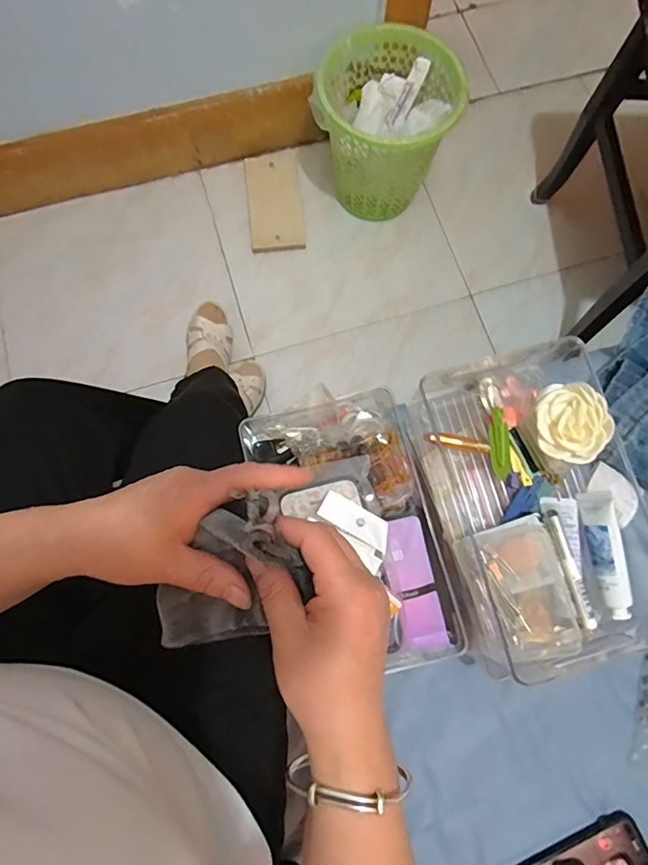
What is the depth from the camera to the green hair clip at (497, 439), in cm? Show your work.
Edges: (496, 407), (502, 481)
Physical size parallel to the image plane ≈ 7.0 cm
Size in the image = √((502 - 496)² + (481 - 407)²) = 74 px
Focal length ≈ 480 px
Distance from the camera = focal length · physical size / size in the image = 480 · 7.0 / 74 = 45.4 cm
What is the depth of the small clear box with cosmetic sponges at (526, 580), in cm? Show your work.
Edges: (500, 524), (541, 663)
Physical size parallel to the image plane ≈ 12.7 cm
Size in the image = √((541 - 500)² + (663 - 524)²) = 145 px
Distance from the camera = focal length · physical size / size in the image = 480 · 12.7 / 145 = 42.0 cm
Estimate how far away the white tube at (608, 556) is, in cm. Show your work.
Edges: (592, 491), (621, 621)
Physical size parallel to the image plane ≈ 11.8 cm
Size in the image = √((621 - 592)² + (621 - 491)²) = 133 px
Distance from the camera = focal length · physical size / size in the image = 480 · 11.8 / 133 = 42.6 cm
